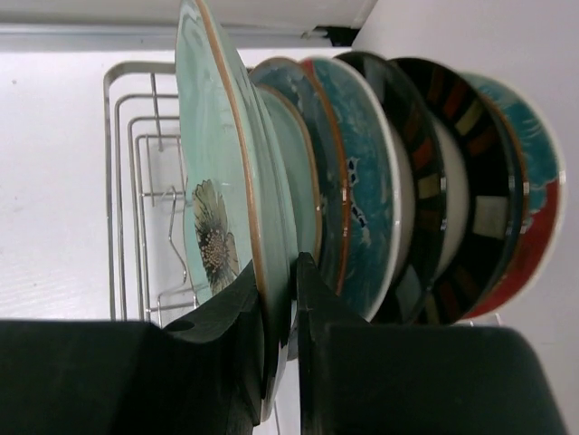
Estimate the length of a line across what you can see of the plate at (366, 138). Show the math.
Actual span ≈ 14.9 cm
Opposite edges: (340, 60), (381, 303)
Span in pixels = √((381 − 340)² + (303 − 60)²) = 246 px
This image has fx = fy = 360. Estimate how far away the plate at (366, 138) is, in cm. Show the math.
Depth = focal length × actual span / span in pixels = 360 × 14.9 / 246 = 21.8 cm
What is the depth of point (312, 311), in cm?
8.5
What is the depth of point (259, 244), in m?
0.12
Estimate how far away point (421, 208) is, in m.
0.21
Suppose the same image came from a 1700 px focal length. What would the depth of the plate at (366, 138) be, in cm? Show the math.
Depth = focal length × actual span / span in pixels = 1700 × 14.9 / 246 = 103.0 cm
